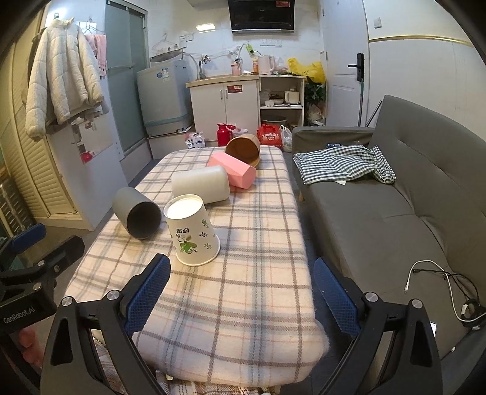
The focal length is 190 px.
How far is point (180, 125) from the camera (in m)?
1.819
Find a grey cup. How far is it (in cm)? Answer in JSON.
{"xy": [137, 213], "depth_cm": 33.1}
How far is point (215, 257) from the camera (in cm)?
26.7
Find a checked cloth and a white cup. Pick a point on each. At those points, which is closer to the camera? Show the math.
Checked cloth: at (235, 320), depth ≈ 18.8 cm
White cup: at (196, 242), depth ≈ 23.6 cm
Compare the depths: 18.8 < 23.6
Closer: checked cloth
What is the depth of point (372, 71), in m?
0.846
